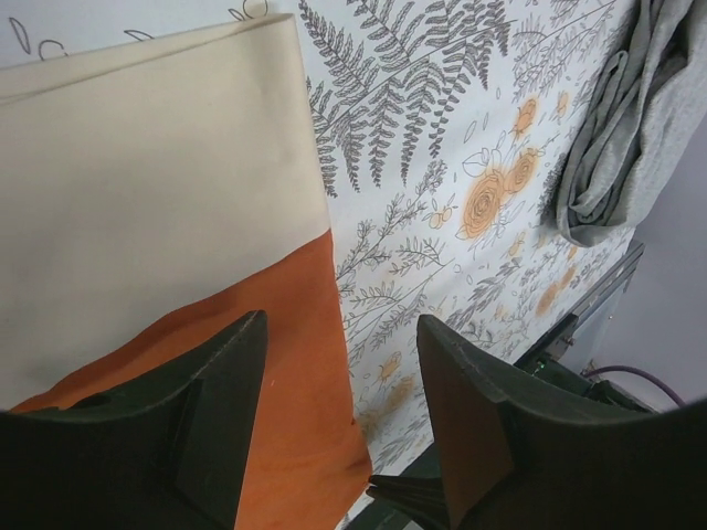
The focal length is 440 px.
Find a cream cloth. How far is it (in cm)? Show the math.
Pixel: (160, 179)
Edges: (116, 47), (166, 312)
Apparent size = √((166 - 116)² + (312 - 47)²) = 270 px
Actual size ≈ 8.1 cm
Depth = focal length · actual size / apparent size = 440 · 8.1 / 270 = 13.2 cm
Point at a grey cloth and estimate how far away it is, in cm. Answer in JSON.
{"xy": [646, 110], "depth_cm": 28.9}
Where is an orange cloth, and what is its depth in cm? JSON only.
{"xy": [307, 469], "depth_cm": 24.3}
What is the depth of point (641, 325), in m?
0.682
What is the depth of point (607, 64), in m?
0.296
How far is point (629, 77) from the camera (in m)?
0.287
